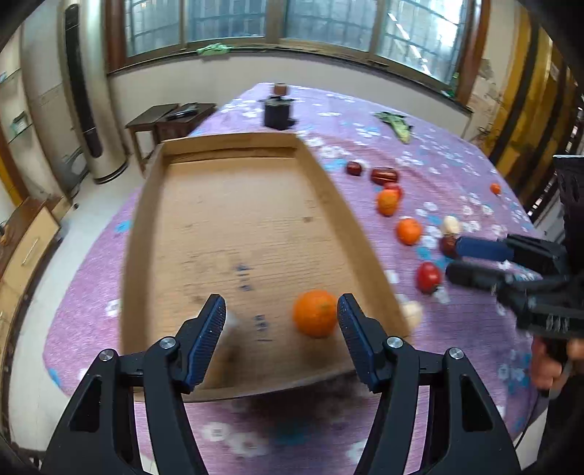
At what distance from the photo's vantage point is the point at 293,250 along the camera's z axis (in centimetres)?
21.7

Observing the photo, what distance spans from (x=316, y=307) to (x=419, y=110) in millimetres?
1523

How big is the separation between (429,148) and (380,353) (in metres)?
0.587

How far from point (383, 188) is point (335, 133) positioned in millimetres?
180

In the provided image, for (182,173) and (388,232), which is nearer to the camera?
(388,232)

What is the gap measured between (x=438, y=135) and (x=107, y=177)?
84.55 inches

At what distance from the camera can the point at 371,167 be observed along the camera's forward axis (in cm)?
33.8

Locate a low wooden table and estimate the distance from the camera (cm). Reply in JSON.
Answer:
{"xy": [172, 117], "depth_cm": 109.6}

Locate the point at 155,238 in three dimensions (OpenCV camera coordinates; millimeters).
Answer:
(-127, -2, 204)

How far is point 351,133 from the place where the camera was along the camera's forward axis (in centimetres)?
42.6

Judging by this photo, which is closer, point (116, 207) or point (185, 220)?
point (185, 220)

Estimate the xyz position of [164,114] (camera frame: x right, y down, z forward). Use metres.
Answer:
(-0.755, -0.811, 1.149)

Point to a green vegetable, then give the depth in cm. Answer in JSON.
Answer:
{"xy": [396, 124], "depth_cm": 47.0}

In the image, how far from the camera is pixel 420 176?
0.326m

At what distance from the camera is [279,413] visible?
125 mm

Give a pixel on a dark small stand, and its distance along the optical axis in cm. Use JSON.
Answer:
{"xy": [278, 111], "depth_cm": 37.1}

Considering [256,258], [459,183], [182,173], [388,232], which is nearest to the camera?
[256,258]

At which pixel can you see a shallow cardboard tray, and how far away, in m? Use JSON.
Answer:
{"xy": [234, 219], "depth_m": 0.232}

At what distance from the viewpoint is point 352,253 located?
0.216m

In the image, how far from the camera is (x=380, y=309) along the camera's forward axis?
6.92 inches

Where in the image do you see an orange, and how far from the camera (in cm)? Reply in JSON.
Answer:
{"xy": [316, 312], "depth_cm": 14.9}

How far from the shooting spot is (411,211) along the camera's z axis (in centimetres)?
28.3
